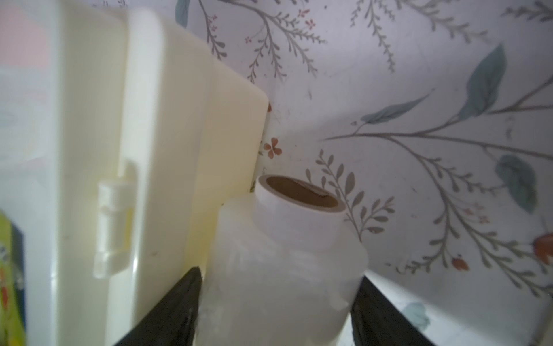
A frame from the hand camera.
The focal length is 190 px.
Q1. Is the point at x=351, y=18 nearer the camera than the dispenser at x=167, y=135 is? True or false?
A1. False

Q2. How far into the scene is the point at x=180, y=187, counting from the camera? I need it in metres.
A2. It's about 0.073 metres away.

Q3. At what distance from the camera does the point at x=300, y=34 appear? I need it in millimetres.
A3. The depth is 113 millimetres.

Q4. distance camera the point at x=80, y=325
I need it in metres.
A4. Somewhere near 0.069 metres.

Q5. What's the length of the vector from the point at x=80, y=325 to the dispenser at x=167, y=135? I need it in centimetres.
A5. My estimate is 7.2 centimetres.

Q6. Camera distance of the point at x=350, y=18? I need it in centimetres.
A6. That's 10.2 centimetres.

